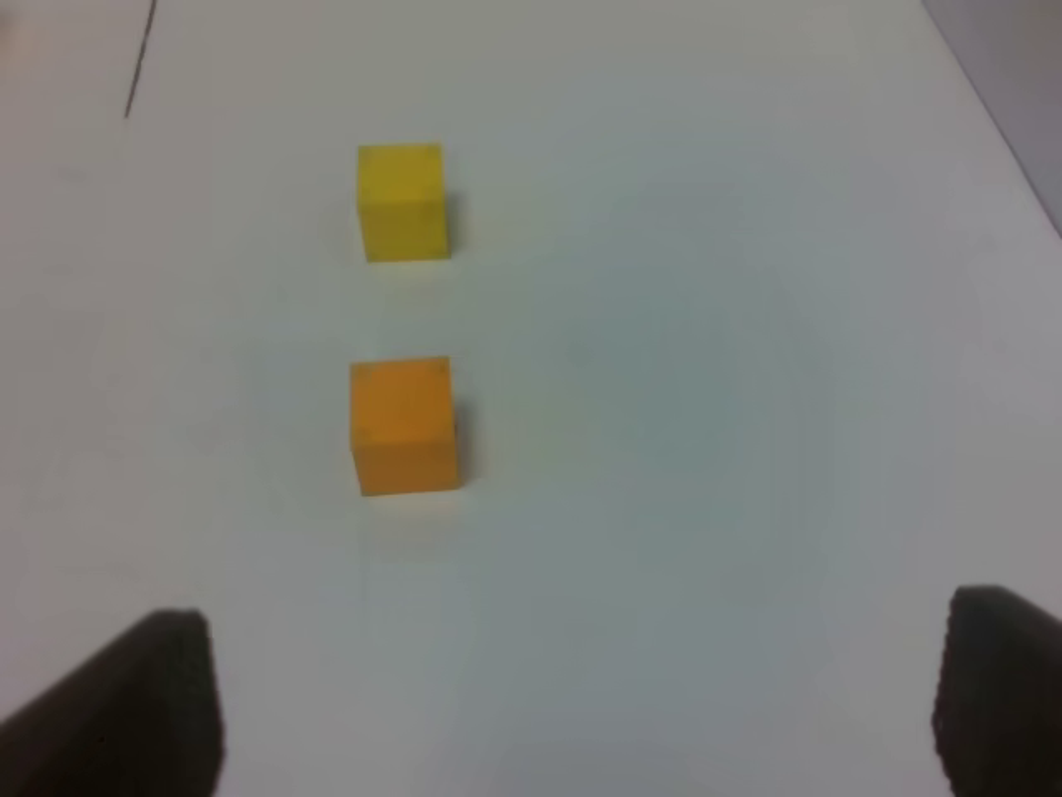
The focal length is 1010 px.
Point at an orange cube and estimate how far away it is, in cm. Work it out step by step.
Pixel: (402, 427)
Opposite edges: (399, 361), (408, 492)
Apparent span = √((408 - 399)² + (492 - 361)²) = 131 px
Real span ≈ 5.3 cm
Depth = focal length × real span / apparent span = 1010 × 5.3 / 131 = 40.9 cm
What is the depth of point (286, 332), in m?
0.47
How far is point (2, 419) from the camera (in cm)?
43.1
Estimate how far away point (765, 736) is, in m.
0.36
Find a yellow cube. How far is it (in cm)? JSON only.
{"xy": [402, 201], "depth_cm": 46.1}
